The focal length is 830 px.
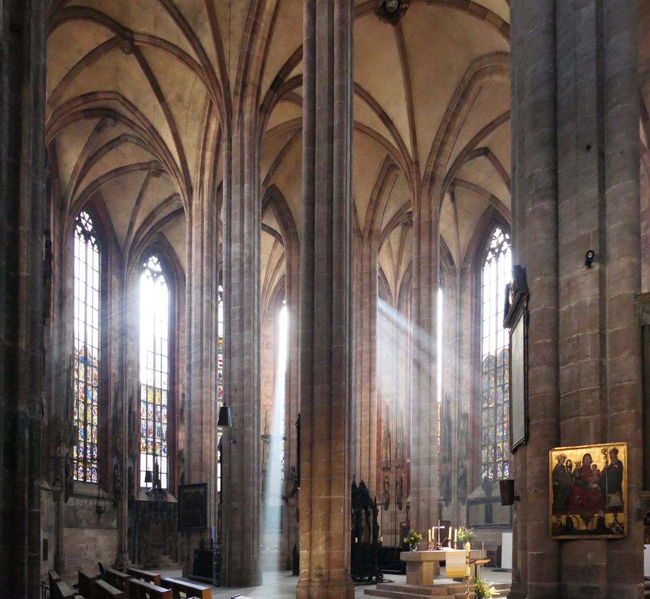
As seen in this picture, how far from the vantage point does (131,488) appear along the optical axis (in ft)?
102

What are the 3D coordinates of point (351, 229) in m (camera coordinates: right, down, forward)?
(0.56, -1.47, 17.31)

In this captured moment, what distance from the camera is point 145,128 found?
2636 cm

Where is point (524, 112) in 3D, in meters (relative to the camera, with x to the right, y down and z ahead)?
(2.50, -2.34, 10.33)

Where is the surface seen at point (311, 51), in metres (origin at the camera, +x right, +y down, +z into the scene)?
(-0.28, -5.29, 17.64)

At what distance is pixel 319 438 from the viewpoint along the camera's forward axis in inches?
632

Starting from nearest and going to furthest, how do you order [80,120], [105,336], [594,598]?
[594,598] → [80,120] → [105,336]

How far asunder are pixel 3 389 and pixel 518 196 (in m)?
6.64

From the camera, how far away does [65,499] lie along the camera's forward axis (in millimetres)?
26453

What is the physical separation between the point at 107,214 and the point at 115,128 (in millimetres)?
5262

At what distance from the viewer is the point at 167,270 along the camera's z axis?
116 feet

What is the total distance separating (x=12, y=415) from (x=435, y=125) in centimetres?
2030

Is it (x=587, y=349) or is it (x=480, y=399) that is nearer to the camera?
(x=587, y=349)

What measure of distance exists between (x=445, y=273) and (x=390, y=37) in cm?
1323

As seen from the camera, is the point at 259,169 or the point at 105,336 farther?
the point at 105,336

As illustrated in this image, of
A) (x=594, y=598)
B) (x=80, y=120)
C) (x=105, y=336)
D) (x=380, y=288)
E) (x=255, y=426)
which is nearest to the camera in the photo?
(x=594, y=598)

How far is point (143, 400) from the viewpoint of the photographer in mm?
33844

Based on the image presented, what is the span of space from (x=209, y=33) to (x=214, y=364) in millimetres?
9615

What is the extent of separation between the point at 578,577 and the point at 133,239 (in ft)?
87.7

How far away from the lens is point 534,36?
33.7 feet

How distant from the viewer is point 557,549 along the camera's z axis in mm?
9062

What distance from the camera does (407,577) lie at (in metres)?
17.1

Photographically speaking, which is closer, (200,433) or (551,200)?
(551,200)
